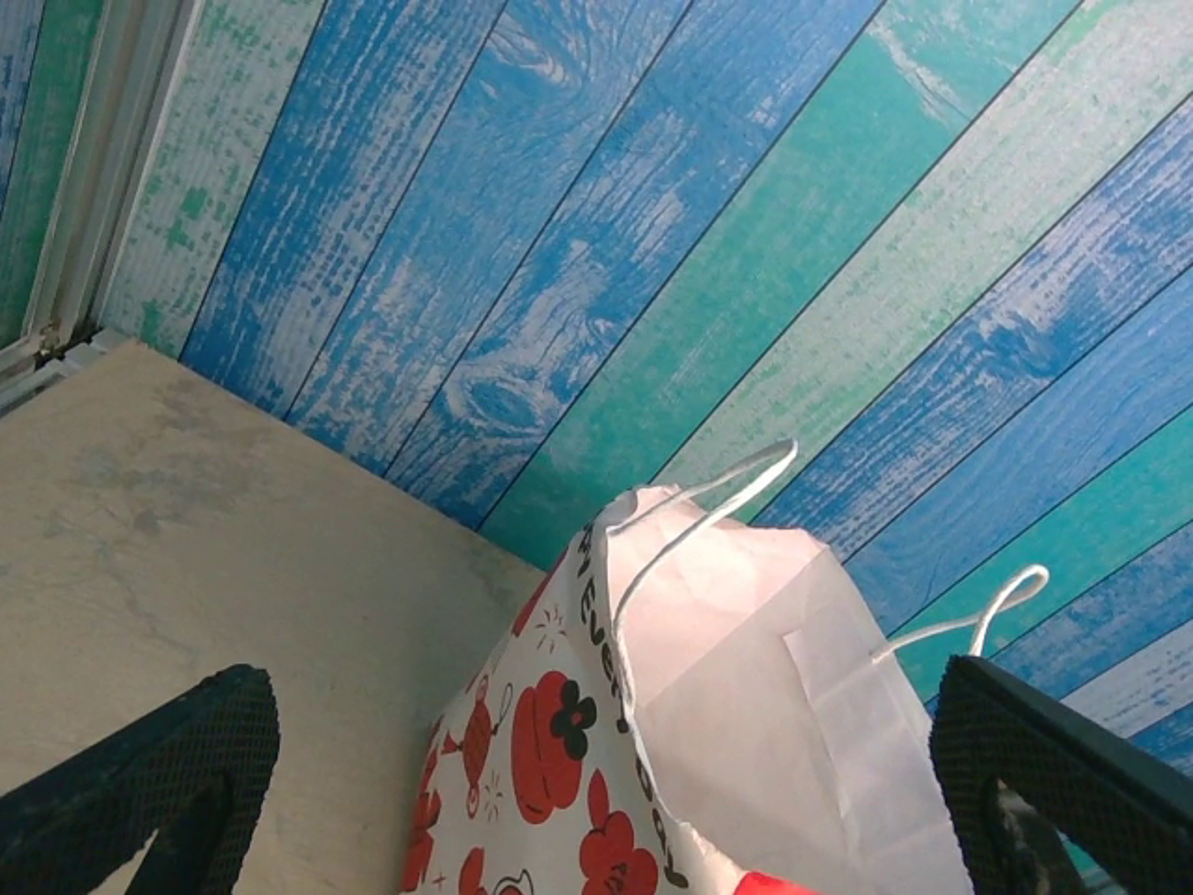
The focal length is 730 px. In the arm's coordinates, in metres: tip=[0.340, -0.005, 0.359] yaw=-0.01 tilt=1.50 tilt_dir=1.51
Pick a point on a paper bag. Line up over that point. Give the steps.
Paper bag: at (746, 748)
Going straight down, the gripper lands: below the image
Offset right in the image ≈ 0.214 m
Offset up in the image ≈ 0.183 m
Image right, in the arm's axes = (cos(yaw), sin(yaw)) = (cos(-0.01), sin(-0.01)) = (1.000, -0.010)
Image up, in the arm's axes = (-sin(yaw), cos(yaw)) = (0.010, 1.000)
Move = offset right × image right + offset up × image up = 0.214 × (1.000, -0.010) + 0.183 × (0.010, 1.000) = (0.216, 0.181) m
New position = tip + move = (0.340, -0.005) + (0.216, 0.181) = (0.556, 0.176) m
Distance to move = √(0.216² + 0.181²) = 0.282 m
Lined up before moving (within 0.02 m)? 0.282 ≥ 0.02, so no
